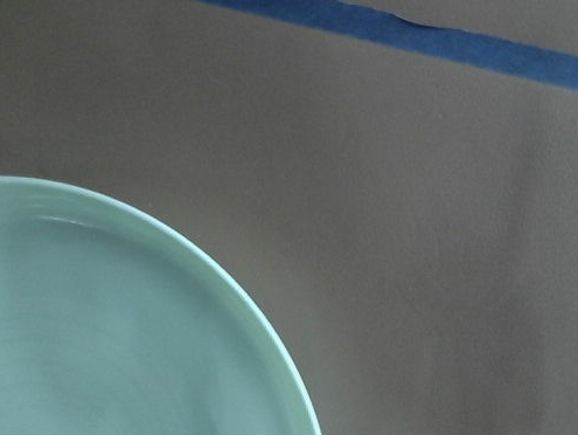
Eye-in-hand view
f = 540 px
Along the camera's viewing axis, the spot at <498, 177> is 16.1 cm out.
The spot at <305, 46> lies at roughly 16.9 cm from the camera.
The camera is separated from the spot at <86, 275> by 17.0 cm.
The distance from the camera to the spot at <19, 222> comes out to 16.9 cm.
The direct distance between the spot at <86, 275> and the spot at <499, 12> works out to 14.8 cm.
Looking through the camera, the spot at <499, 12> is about 16.1 cm away.
